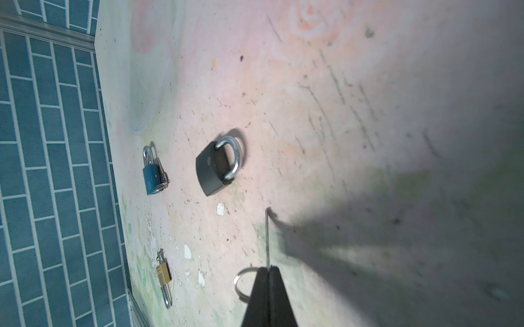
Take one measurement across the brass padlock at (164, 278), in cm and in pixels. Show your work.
True size ≈ 8.1 cm
Edge pixels: (158, 252), (171, 305)
Apparent size = √((171 - 158)² + (305 - 252)²) = 55 px
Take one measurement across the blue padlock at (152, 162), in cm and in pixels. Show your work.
True size ≈ 6.5 cm
Edge pixels: (149, 146), (158, 192)
Apparent size = √((158 - 149)² + (192 - 146)²) = 47 px
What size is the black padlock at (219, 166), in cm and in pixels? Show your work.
True size ≈ 3.1 cm
Edge pixels: (209, 143), (228, 184)
Apparent size = √((228 - 209)² + (184 - 143)²) = 45 px
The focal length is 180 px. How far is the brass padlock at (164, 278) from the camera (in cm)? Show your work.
Distance = focal length · true size / apparent size = 180 · 8.1 / 55 = 26.5 cm
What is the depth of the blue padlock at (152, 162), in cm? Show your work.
Distance = focal length · true size / apparent size = 180 · 6.5 / 47 = 24.9 cm
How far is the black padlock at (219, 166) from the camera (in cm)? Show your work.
Distance = focal length · true size / apparent size = 180 · 3.1 / 45 = 12.4 cm
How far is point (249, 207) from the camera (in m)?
0.13
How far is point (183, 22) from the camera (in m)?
0.16
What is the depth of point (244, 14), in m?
0.11
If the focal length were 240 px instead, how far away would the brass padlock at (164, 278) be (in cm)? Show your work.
Distance = focal length · true size / apparent size = 240 · 8.1 / 55 = 35.3 cm
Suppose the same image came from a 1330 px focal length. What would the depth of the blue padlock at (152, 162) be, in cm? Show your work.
Distance = focal length · true size / apparent size = 1330 · 6.5 / 47 = 183.9 cm
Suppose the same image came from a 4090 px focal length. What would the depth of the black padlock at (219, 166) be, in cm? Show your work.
Distance = focal length · true size / apparent size = 4090 · 3.1 / 45 = 281.8 cm
